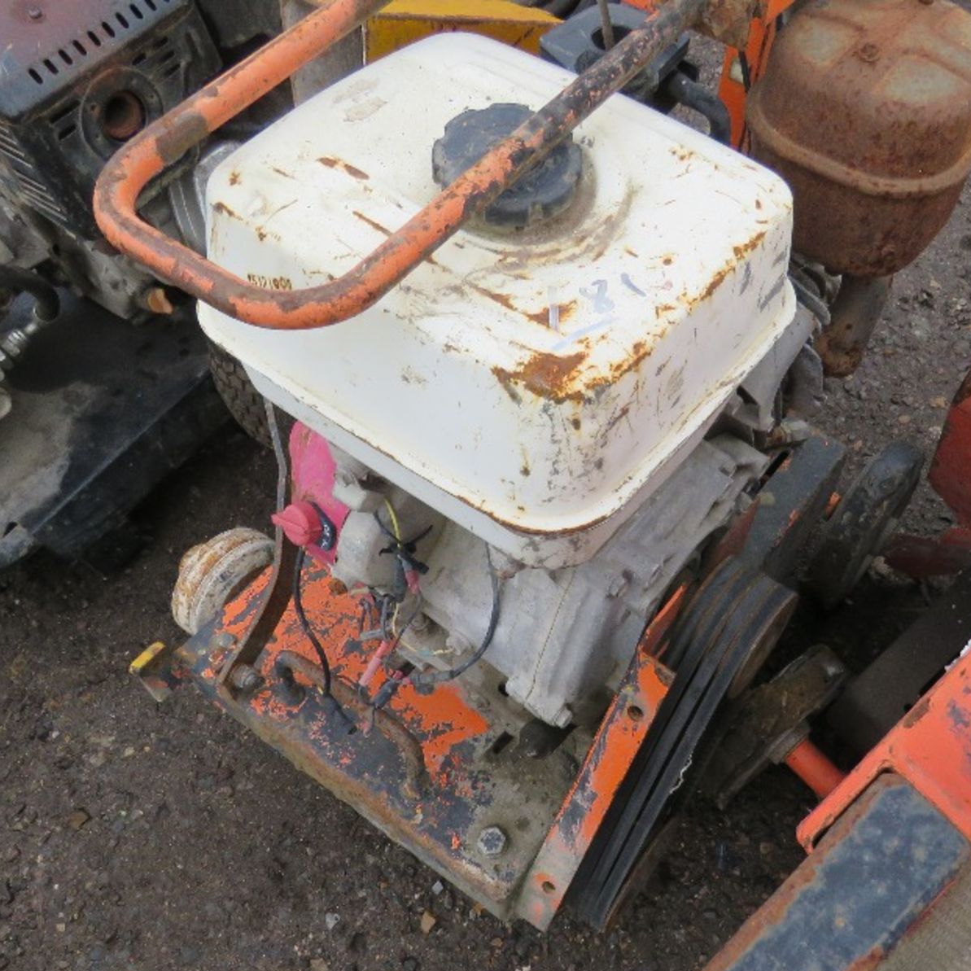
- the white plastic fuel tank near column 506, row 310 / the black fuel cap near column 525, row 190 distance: 2.6 inches
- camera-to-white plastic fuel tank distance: 27.1 inches
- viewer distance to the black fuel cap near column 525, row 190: 27.8 inches
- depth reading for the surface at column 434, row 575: 38.3 inches
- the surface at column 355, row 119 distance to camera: 29.4 inches
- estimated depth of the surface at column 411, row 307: 27.1 inches
